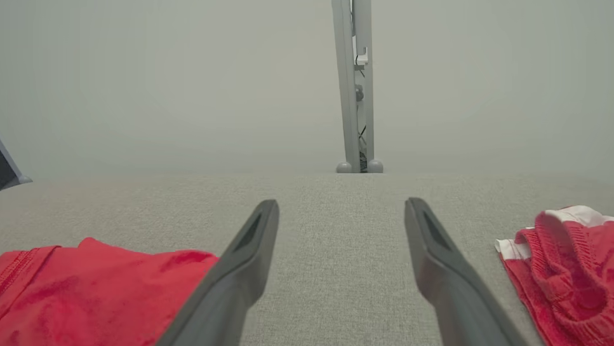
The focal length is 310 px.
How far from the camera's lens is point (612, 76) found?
0.547 meters

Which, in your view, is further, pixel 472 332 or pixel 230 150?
pixel 230 150

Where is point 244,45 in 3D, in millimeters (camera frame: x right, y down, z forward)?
(-133, -271, 691)

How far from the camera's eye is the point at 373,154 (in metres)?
0.762

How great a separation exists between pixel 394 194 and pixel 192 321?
1.180ft

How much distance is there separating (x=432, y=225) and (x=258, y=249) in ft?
0.166

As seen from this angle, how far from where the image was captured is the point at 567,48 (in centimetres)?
54.9

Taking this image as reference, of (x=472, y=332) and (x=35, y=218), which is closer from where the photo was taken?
(x=472, y=332)

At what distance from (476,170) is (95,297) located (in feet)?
2.391

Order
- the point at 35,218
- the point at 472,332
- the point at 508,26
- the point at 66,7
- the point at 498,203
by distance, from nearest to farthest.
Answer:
the point at 472,332, the point at 498,203, the point at 35,218, the point at 508,26, the point at 66,7

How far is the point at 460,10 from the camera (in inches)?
22.50

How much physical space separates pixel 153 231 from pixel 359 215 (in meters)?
0.245

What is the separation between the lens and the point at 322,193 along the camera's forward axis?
0.420 meters

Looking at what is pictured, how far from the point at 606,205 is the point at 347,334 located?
34.8 cm

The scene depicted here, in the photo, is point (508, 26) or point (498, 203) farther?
point (508, 26)

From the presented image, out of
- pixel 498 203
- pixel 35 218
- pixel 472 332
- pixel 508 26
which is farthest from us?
pixel 508 26

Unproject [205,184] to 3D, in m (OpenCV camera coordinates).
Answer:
(-0.155, 0.017, 0.499)

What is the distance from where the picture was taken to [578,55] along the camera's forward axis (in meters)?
0.549

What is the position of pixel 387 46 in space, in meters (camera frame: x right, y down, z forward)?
(0.163, -0.259, 0.637)

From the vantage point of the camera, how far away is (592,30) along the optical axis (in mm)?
524

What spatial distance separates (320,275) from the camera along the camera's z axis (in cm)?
28.7

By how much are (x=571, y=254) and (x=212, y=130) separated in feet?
2.438

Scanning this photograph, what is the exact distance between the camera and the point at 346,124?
2.413 feet
